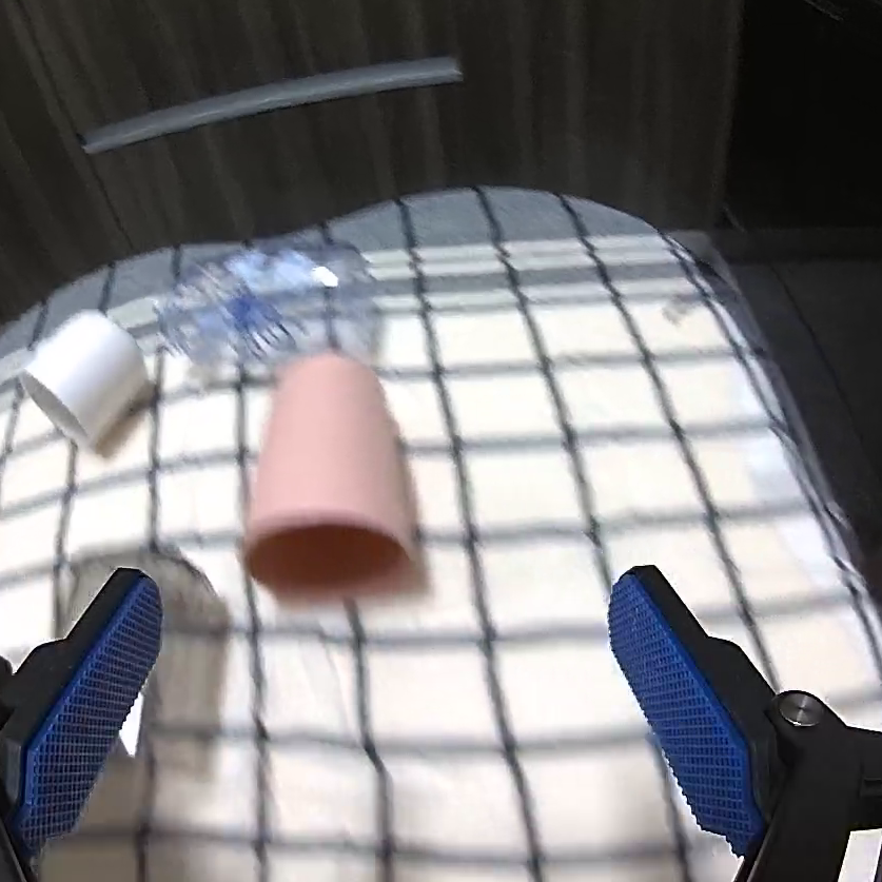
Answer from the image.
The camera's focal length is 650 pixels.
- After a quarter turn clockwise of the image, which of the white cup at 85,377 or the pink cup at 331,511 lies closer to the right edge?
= the white cup
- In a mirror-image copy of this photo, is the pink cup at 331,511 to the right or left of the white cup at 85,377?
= left
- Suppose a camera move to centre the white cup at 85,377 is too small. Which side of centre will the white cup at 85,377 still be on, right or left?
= left
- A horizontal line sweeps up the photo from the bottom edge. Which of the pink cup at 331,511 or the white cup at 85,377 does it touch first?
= the pink cup
